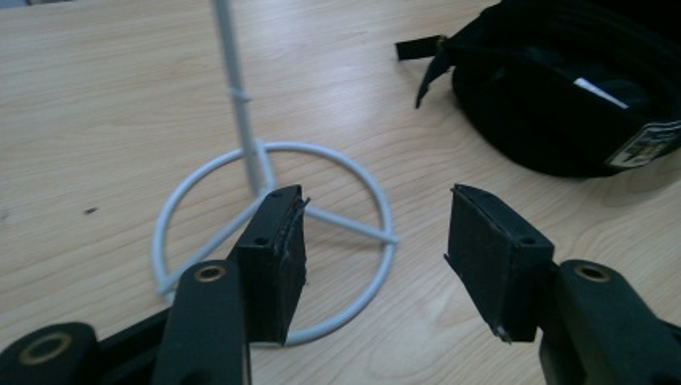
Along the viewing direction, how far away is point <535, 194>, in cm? 23.6 centimeters
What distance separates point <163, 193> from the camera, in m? 0.219 meters
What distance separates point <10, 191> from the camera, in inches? 8.4 inches
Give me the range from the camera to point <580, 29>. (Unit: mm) 320 millimeters
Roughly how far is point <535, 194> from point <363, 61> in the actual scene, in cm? 19.5 centimeters
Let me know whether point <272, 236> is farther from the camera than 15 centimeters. no
